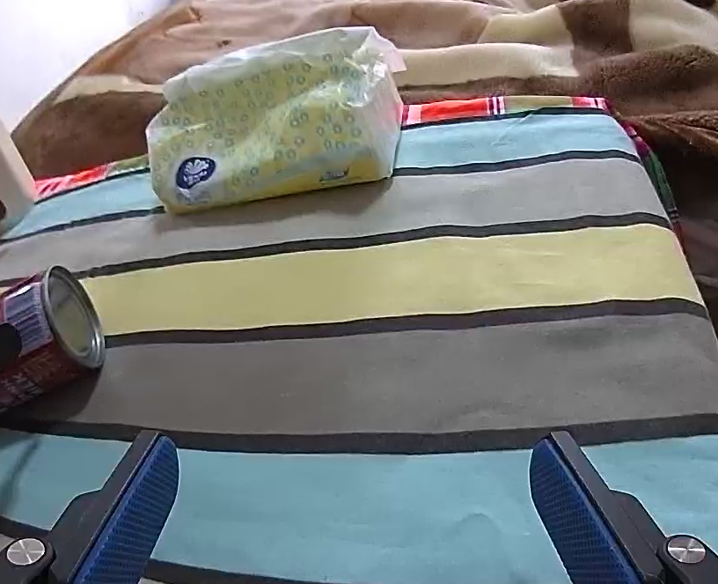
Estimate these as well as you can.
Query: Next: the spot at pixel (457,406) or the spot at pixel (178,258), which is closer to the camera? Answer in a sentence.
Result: The spot at pixel (457,406) is closest.
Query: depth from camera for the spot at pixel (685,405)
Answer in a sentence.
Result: I'd estimate 0.150 m.
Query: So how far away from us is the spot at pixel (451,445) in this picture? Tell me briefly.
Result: Depth: 0.164 m.
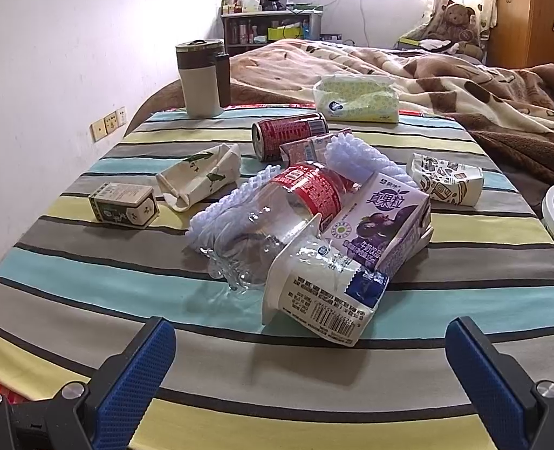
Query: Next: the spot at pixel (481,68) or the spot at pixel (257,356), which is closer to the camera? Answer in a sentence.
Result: The spot at pixel (257,356) is closest.
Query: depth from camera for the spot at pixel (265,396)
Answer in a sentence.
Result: I'd estimate 0.170 m.
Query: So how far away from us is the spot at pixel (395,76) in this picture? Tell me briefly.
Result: Depth: 0.978 m.
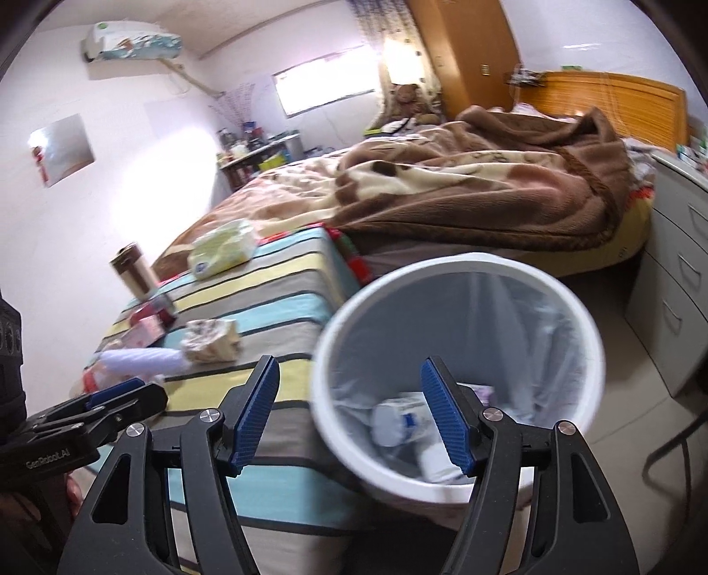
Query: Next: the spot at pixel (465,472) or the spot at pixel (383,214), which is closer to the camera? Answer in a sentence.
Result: The spot at pixel (465,472) is closest.
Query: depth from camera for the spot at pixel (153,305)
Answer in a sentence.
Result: I'd estimate 0.364 m.
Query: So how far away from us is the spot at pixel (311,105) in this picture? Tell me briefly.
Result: Depth: 2.212 m.
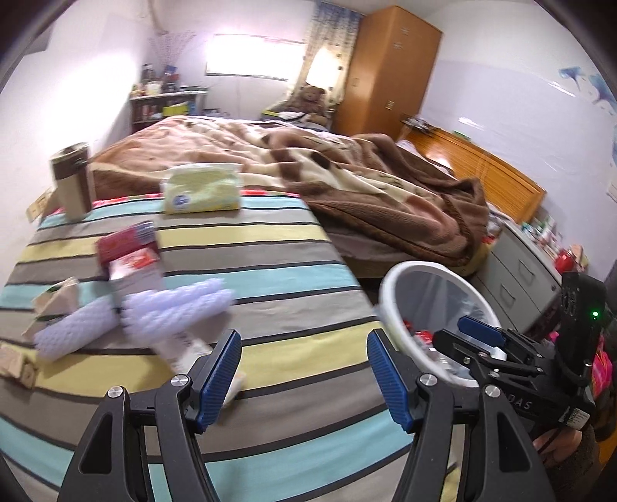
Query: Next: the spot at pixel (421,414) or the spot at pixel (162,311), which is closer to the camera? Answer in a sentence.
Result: The spot at pixel (421,414) is closest.
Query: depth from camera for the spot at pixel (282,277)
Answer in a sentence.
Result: I'd estimate 0.295 m.
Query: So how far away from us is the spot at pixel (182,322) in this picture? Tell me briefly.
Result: Depth: 0.167 m.
